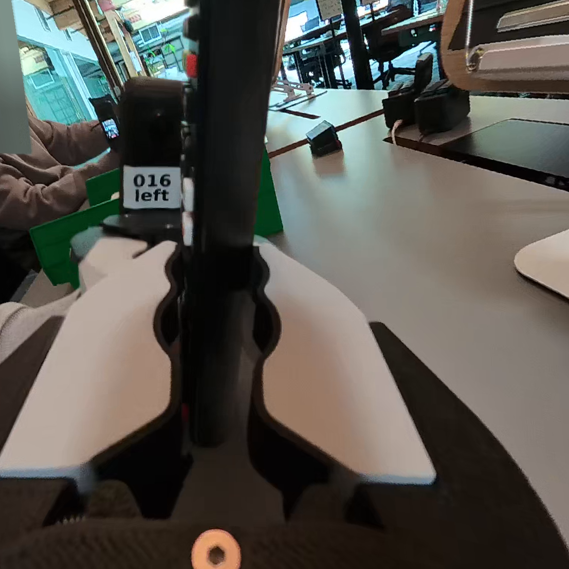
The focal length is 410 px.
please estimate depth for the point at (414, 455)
7.3 centimeters
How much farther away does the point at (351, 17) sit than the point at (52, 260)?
103.8 centimeters
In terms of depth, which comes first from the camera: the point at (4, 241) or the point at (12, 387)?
the point at (12, 387)
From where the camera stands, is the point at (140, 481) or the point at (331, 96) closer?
the point at (140, 481)
